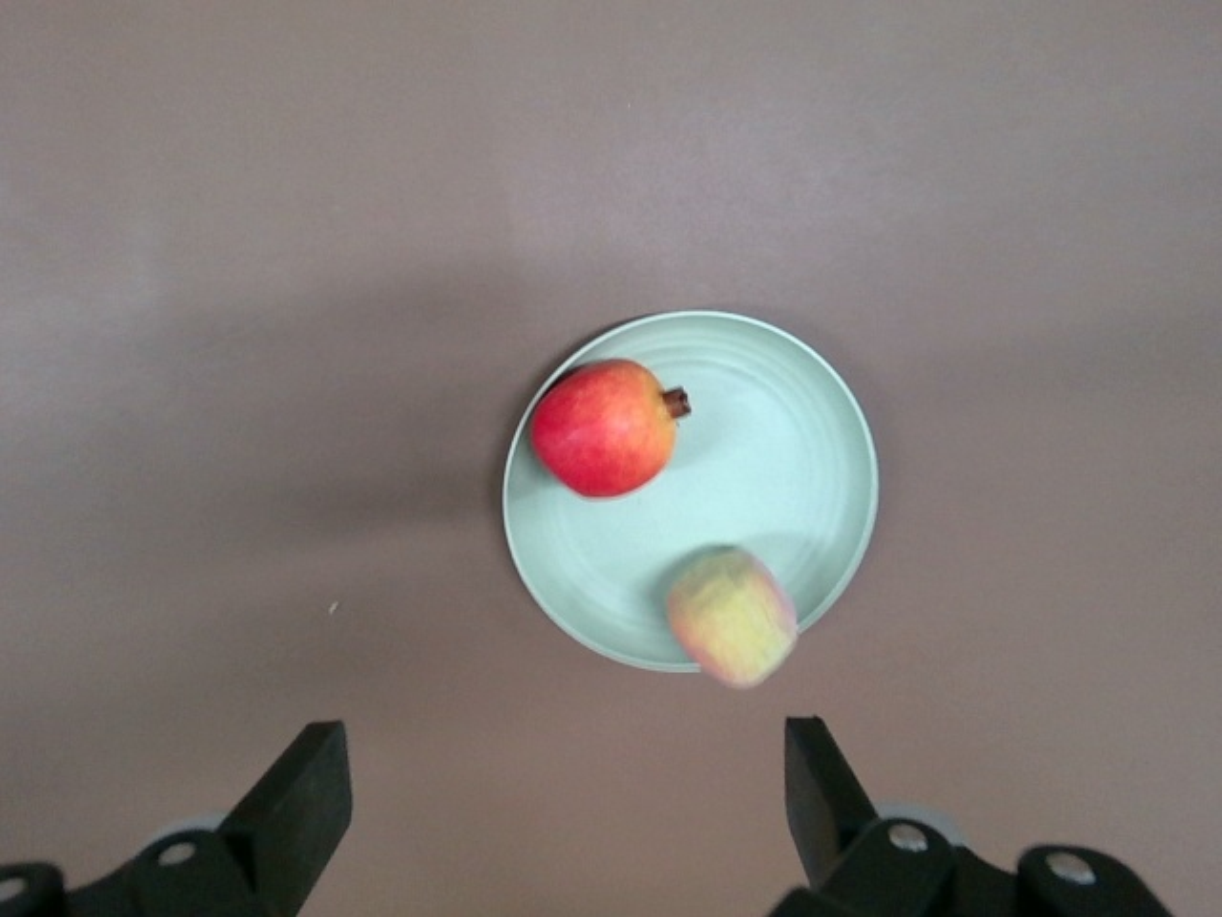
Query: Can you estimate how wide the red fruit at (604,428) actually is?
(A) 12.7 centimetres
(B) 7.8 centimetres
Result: (B) 7.8 centimetres
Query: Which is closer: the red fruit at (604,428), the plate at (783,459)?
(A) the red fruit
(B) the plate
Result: (A) the red fruit
